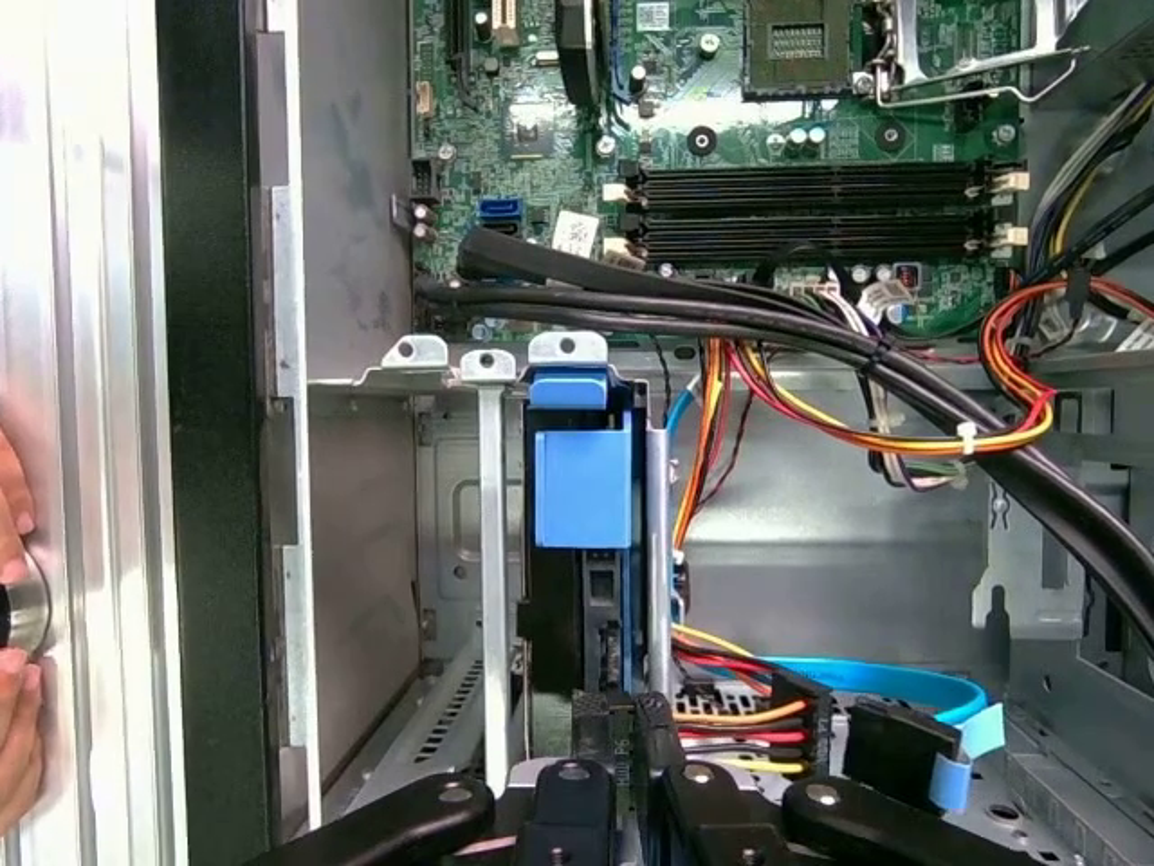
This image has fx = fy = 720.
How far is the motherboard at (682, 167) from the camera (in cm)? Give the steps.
True size ≈ 23.3 cm
Edges: (413, 167), (1012, 167)
Size in pixels = 1012 − 413 = 599 px
Distance = focal length × true size / size in pixels = 720 × 23.3 / 599 = 28.0 cm
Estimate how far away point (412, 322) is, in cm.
30.4
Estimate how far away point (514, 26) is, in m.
0.280
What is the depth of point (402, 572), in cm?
29.3
